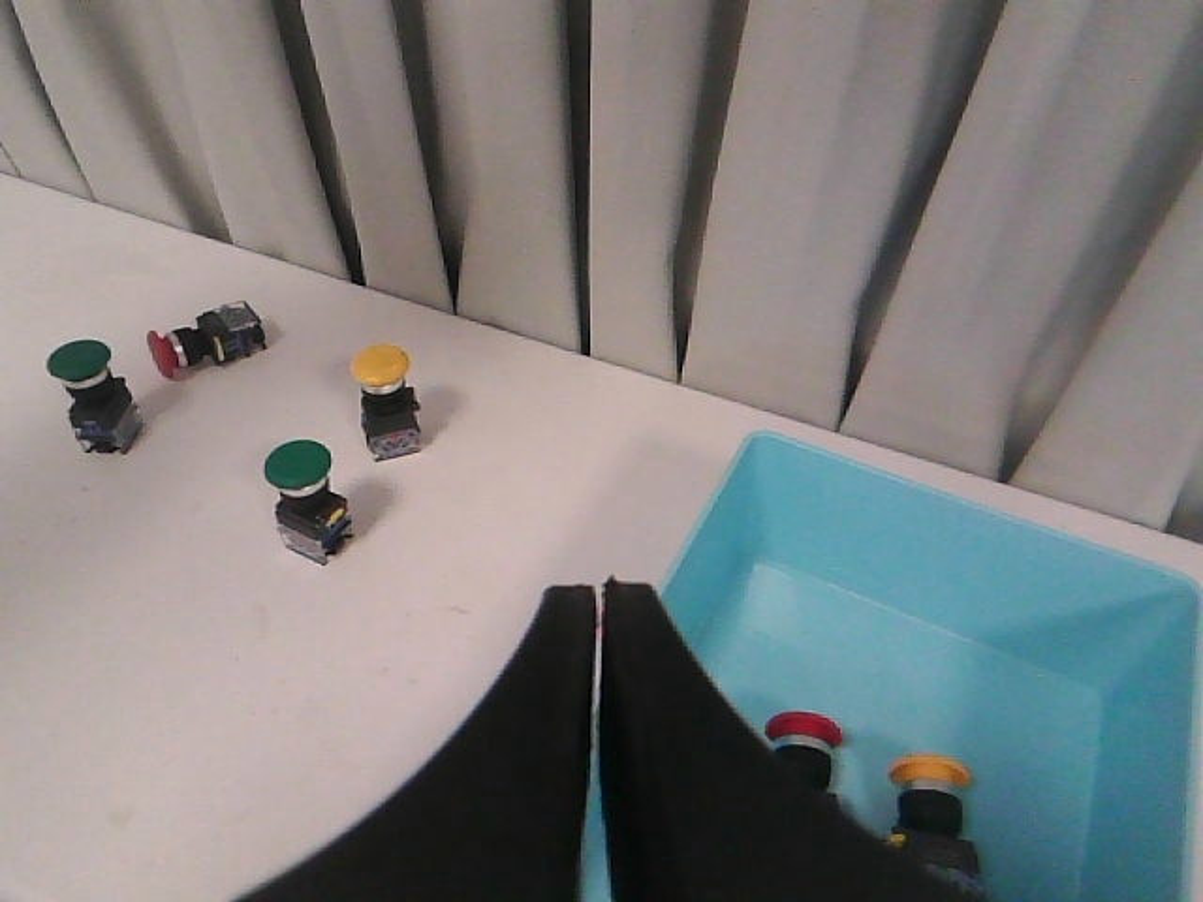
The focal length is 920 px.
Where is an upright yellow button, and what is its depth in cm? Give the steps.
Position in the image: (384, 365)
Edge pixels: (352, 371), (409, 360)
Apparent size = sqrt((409 - 352)^2 + (371 - 360)^2) = 58 px
Real size ≈ 3.8 cm
Depth = focal length * real size / apparent size = 920 * 3.8 / 58 = 60.3 cm
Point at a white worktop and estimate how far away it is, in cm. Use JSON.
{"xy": [224, 619], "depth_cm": 55.6}
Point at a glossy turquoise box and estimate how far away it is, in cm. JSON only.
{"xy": [1053, 581], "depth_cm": 50.5}
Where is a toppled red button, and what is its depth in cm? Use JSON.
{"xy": [168, 354], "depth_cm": 68.7}
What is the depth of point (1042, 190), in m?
0.495
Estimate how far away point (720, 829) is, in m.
0.064
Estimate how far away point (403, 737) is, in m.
0.506
